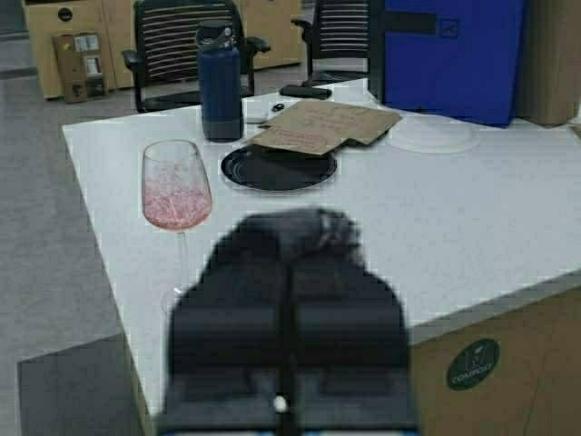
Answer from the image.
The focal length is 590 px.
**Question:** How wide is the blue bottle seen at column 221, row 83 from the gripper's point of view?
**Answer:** Around 8.1 cm

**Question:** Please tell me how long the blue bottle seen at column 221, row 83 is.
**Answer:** Around 23.9 cm

